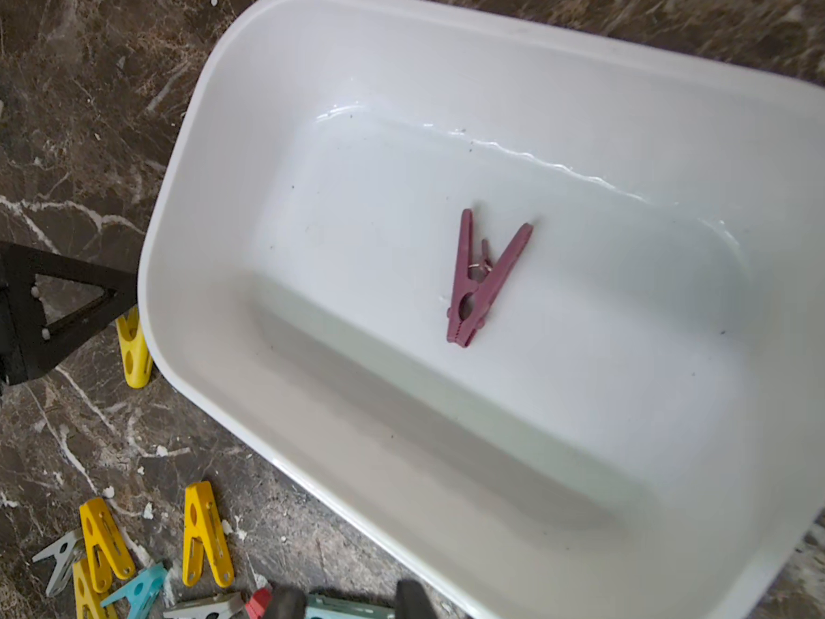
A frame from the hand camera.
Would pulling the orange-yellow clothespin @ (x=205, y=539) toward the half-hidden pale teal plastic clothespin @ (x=337, y=618) mean dragging it to the left in the image?
No.
Imagine showing someone this image flipped left-to-right; which object would they see farther right, the orange-yellow clothespin @ (x=205, y=539) or the half-hidden pale teal plastic clothespin @ (x=337, y=618)?
The orange-yellow clothespin.
